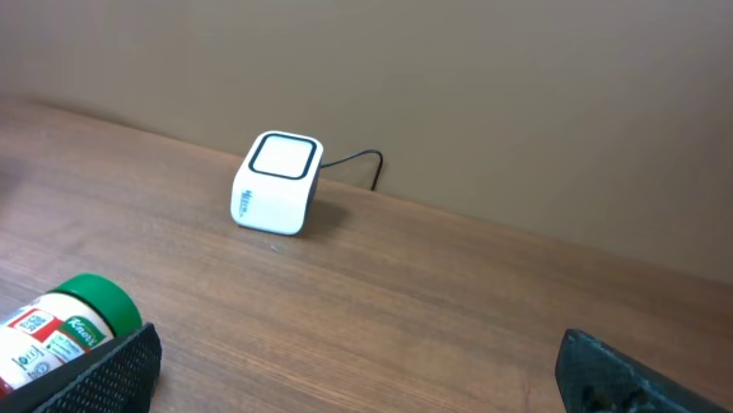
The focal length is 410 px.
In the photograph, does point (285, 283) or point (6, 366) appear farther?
point (285, 283)

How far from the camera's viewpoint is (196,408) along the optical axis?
0.919ft

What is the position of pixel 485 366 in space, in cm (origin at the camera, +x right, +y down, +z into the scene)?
(10.3, 13.9, 36.3)

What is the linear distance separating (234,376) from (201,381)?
0.076ft

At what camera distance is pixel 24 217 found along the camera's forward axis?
1.436ft

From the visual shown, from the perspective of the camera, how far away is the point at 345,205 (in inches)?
23.38

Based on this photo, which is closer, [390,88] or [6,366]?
[6,366]

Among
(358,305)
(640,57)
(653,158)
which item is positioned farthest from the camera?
(653,158)

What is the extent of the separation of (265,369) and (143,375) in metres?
0.249

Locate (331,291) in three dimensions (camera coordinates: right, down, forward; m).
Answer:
(-0.035, 0.085, 0.419)

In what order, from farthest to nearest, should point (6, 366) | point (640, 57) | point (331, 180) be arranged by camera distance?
point (331, 180), point (640, 57), point (6, 366)

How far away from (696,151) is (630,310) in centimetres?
22.4

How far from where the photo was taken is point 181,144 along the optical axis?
69.9 centimetres

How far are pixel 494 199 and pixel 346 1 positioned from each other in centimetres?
35.1

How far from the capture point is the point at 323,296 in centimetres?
40.9

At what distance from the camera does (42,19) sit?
2.275 ft

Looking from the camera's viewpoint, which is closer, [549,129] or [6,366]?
[6,366]

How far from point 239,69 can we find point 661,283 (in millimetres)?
671

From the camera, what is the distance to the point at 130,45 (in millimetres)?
669

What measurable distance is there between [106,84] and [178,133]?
157 mm

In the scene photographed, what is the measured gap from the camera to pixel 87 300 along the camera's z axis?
263 millimetres

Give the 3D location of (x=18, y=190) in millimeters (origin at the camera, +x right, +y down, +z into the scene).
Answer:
(-420, -19, 485)

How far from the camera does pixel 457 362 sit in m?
0.361
